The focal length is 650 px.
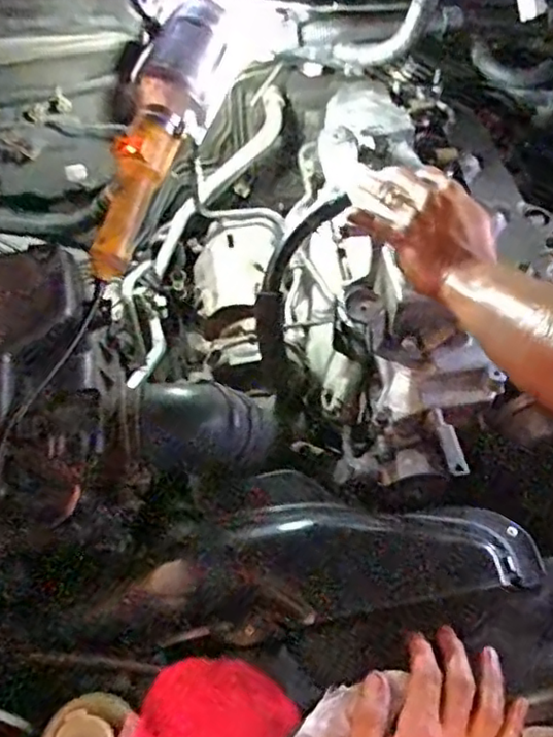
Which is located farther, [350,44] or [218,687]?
[350,44]

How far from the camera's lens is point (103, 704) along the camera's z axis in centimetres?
46.8

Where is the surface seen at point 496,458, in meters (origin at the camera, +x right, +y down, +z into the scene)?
(0.213, 0.087, 0.612)

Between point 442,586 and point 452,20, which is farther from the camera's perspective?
point 452,20

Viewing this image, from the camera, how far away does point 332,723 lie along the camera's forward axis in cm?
44.6

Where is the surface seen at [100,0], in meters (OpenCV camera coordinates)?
(-0.201, -0.424, 0.785)

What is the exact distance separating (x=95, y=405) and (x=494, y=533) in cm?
34.8

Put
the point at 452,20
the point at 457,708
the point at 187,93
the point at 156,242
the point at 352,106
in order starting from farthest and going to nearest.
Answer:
the point at 156,242, the point at 352,106, the point at 452,20, the point at 187,93, the point at 457,708

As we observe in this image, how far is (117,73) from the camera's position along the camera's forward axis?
0.877m

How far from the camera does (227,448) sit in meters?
0.579

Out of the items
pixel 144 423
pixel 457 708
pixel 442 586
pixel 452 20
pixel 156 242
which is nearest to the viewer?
pixel 457 708

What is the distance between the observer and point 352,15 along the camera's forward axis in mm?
721

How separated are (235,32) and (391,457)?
0.456m

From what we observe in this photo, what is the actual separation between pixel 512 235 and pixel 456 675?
0.507 metres

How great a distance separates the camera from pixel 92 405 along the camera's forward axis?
21.59 inches

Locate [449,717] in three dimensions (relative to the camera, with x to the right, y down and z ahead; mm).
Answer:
(120, 242, 435)

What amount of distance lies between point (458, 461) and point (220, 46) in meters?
0.466

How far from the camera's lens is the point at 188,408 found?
575mm

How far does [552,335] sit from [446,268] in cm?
17.0

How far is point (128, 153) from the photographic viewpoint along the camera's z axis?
63.4cm

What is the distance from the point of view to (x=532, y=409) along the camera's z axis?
23.37 inches

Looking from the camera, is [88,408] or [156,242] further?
[156,242]

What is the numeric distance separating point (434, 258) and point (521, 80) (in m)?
0.474
